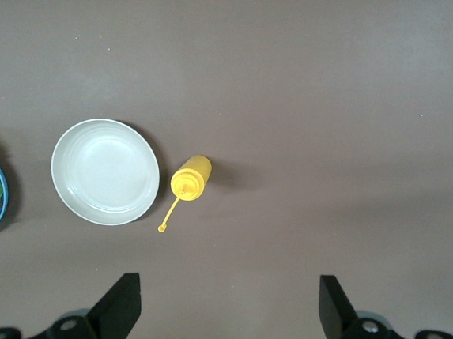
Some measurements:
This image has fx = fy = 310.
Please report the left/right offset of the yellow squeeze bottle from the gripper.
Estimate: 76 millimeters to the left.
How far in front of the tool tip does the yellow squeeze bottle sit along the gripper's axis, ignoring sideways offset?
266 millimeters more.
